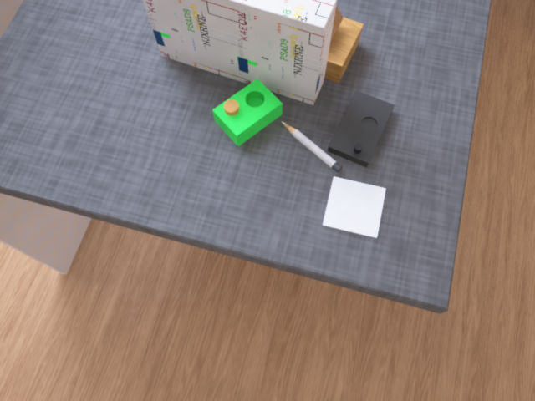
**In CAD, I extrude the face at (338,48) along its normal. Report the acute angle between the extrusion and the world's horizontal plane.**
90°

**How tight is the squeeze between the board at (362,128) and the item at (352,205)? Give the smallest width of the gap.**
0.023 m

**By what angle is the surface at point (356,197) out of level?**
0°

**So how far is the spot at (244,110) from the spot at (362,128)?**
0.151 m

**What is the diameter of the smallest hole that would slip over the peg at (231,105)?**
0.019 m

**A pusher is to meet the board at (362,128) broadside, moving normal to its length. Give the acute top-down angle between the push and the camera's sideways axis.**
28°

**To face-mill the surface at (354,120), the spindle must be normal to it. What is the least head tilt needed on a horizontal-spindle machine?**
90°

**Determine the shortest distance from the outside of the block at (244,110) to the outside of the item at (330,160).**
0.010 m

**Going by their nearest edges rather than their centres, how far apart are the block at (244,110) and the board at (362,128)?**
0.076 m

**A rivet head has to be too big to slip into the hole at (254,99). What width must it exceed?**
0.025 m

